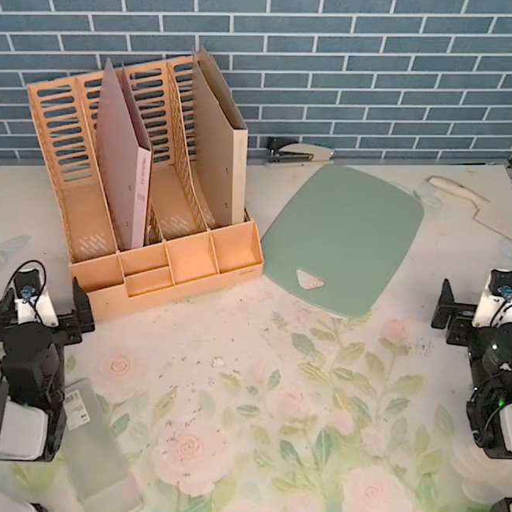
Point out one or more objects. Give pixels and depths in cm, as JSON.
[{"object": "black white stapler", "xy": [278, 148], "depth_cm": 122.3}, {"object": "pink folder", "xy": [127, 188], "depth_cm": 92.1}, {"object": "beige folder", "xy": [221, 164], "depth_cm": 97.4}]
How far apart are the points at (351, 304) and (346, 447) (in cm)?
24.9
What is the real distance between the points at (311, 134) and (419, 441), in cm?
63.5
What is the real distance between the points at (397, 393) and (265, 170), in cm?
52.8
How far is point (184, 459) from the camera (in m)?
0.848
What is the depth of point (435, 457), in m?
0.851
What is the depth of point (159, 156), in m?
1.157
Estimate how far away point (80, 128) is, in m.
1.035
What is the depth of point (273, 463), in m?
0.846
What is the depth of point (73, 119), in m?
1.038
